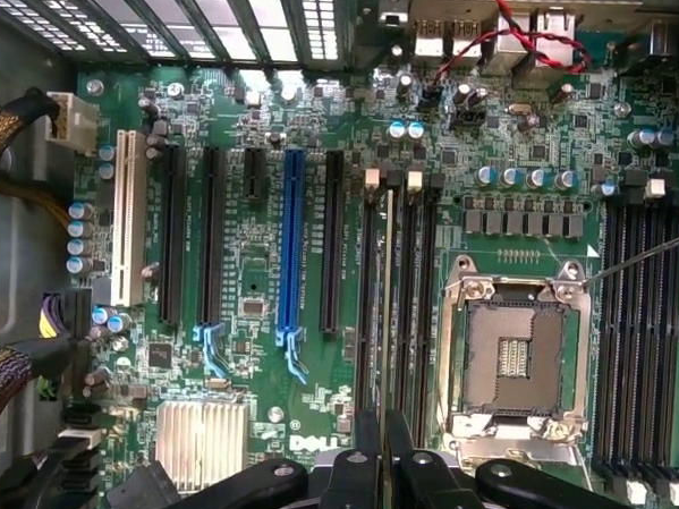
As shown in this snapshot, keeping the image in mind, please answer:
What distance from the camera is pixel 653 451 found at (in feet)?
0.739

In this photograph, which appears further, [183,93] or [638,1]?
[183,93]

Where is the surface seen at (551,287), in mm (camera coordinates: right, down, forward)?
(108, 17, 224)

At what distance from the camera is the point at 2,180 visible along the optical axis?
183 millimetres

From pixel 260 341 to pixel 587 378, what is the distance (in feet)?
0.560

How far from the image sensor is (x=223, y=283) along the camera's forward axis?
0.231 meters

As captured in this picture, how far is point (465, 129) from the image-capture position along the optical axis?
228 mm

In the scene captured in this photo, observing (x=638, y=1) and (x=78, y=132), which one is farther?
(x=78, y=132)

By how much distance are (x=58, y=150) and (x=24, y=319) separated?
0.276 feet

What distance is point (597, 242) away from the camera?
227mm

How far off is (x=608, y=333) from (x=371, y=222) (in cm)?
13.2

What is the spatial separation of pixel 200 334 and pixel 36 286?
0.083 metres

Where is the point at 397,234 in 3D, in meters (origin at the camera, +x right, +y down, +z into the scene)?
(0.029, -0.010, 0.228)

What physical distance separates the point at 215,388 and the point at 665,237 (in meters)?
0.244

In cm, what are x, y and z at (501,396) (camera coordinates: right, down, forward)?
(8.3, 7.3, 22.7)

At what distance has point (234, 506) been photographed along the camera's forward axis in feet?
0.285

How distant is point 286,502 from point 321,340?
0.444 feet

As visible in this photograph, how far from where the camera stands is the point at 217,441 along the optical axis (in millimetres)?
225

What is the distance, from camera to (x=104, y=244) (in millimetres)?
231

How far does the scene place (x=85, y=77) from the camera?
0.231 m
